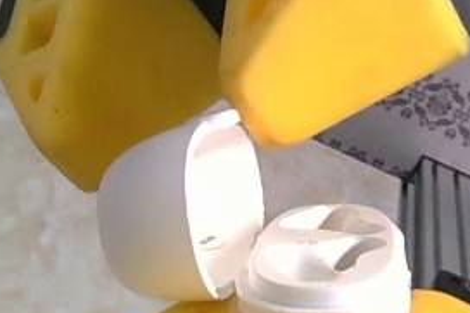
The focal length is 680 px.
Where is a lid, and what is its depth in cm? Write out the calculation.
Pixel: (180, 199)
Edges: (166, 133), (197, 299)
Size in pixels = sqrt((197 - 166)**2 + (299 - 133)**2) = 169 px
Actual size ~ 2.0 cm
Depth = focal length * actual size / size in pixels = 680 * 2.0 / 169 = 8.0 cm
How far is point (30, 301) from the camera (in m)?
0.45
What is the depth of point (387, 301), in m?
0.08
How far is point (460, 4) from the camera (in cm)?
10.8
